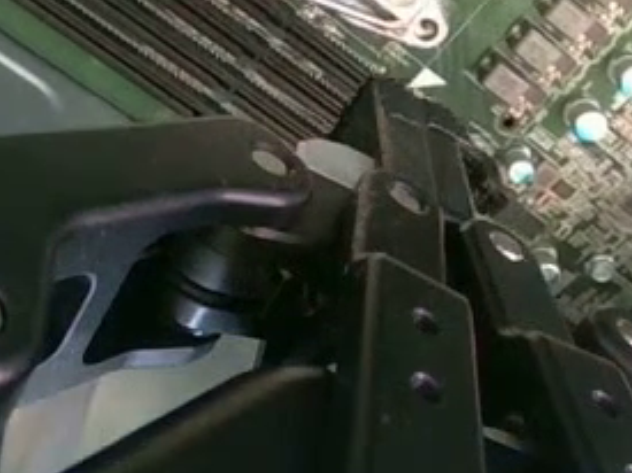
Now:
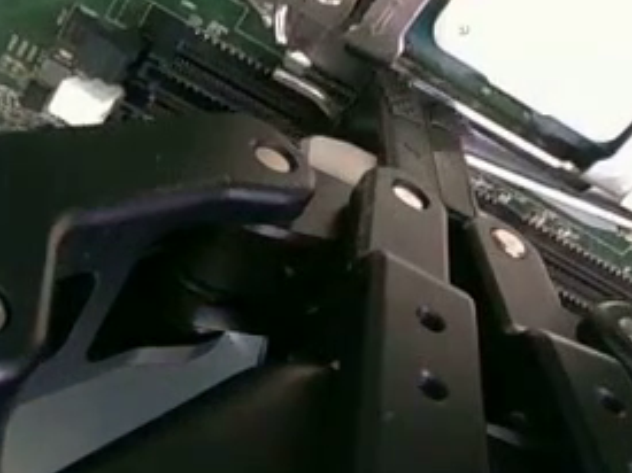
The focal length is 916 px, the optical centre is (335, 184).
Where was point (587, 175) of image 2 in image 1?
out of view
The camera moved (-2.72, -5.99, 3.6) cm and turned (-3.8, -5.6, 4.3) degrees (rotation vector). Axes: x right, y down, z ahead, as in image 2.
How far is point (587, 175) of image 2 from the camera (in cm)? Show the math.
Match in image 1: out of view, so can't triangulate
Depth by eye ≈ 15.9 cm
